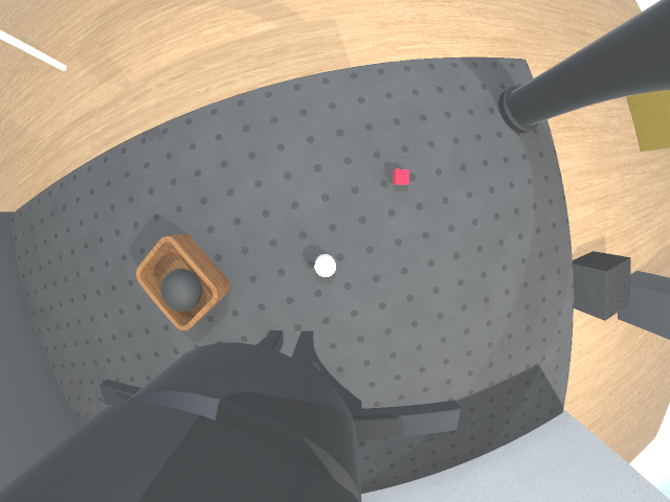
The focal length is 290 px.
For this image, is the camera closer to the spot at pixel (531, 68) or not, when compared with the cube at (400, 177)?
No.
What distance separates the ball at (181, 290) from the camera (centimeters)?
38.0 centimeters.
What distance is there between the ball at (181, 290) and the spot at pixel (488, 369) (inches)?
22.0 inches.
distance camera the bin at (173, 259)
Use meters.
0.436 meters.
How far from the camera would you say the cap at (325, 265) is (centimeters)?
42.3 centimeters.
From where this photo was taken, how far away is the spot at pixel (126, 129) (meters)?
1.267 meters.
